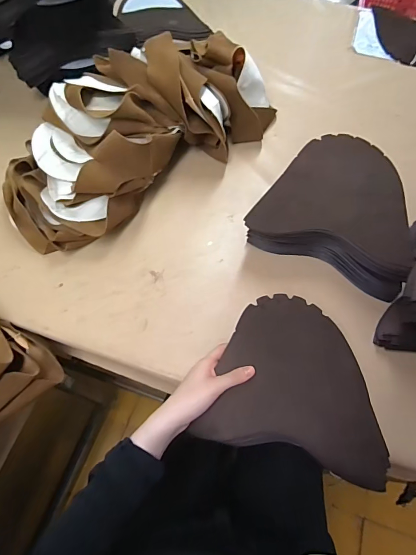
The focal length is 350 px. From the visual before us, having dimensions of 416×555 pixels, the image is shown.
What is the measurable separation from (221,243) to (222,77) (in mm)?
306

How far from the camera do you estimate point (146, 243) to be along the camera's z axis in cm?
62.1

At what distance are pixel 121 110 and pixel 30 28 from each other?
32.2 cm

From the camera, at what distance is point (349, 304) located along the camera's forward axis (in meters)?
0.579

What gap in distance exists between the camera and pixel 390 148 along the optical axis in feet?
2.497

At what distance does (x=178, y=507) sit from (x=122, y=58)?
30.39 inches

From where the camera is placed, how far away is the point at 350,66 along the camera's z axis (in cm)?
87.8

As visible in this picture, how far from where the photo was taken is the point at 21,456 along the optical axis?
106.0 centimetres

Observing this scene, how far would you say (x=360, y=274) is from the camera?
0.579m

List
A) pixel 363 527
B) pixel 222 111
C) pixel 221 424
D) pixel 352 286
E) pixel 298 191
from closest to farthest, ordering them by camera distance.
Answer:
pixel 221 424, pixel 298 191, pixel 352 286, pixel 222 111, pixel 363 527

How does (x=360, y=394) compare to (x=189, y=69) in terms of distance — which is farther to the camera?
(x=189, y=69)

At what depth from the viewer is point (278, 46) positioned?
89.6 cm

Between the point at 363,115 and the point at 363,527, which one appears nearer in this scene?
the point at 363,115

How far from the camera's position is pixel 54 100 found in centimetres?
58.7

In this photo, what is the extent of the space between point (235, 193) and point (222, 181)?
0.038m

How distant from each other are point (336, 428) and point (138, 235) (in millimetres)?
432

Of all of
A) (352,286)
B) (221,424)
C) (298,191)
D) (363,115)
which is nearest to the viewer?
(221,424)

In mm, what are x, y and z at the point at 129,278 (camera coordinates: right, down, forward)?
(-132, 2, 592)

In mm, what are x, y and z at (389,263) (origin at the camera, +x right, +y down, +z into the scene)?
(267, -20, 521)

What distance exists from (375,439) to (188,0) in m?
1.121

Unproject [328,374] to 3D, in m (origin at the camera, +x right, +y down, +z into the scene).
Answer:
(0.166, 0.134, 0.487)

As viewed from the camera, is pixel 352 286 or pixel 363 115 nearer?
pixel 352 286

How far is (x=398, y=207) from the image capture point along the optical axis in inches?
21.40
